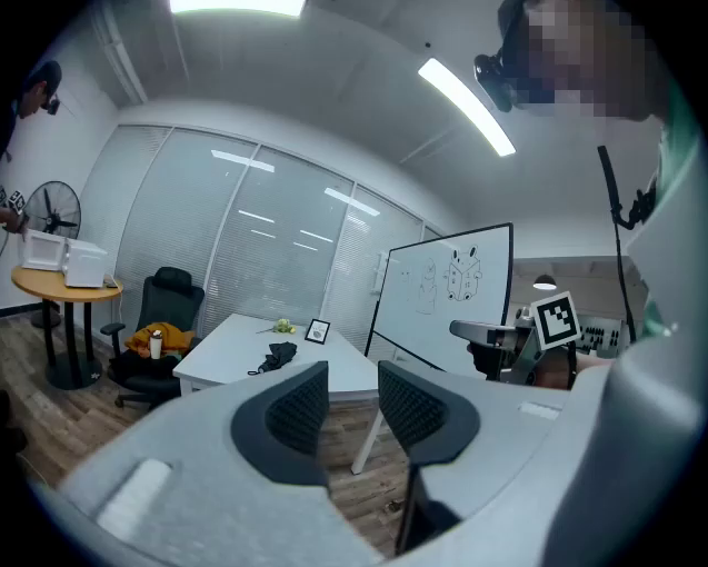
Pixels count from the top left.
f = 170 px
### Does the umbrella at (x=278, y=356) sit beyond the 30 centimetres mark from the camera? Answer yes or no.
yes

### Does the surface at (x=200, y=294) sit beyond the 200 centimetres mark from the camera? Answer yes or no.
no

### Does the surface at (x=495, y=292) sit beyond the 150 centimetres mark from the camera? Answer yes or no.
no

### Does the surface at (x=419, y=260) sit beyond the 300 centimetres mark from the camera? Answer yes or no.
no

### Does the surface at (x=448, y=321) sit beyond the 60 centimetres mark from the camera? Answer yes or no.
yes

